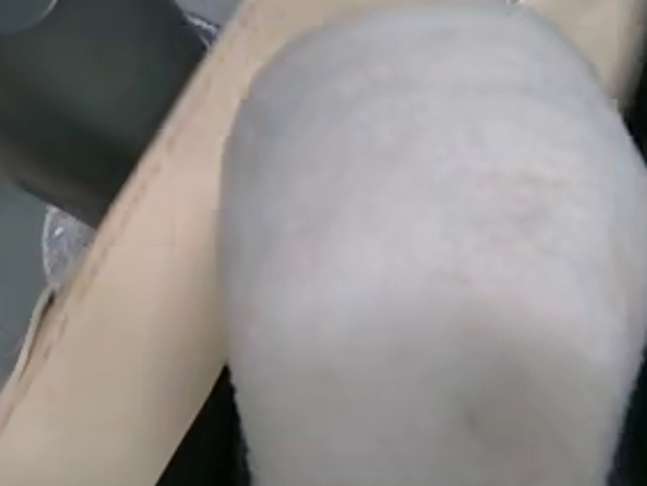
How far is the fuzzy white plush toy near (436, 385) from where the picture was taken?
The fuzzy white plush toy near (436, 385) sits about 5.7 cm away.
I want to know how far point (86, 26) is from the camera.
Its depth is about 30.7 cm.
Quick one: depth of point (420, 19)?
Its depth is about 7.2 cm.
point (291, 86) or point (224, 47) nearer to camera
The nearer one is point (291, 86).
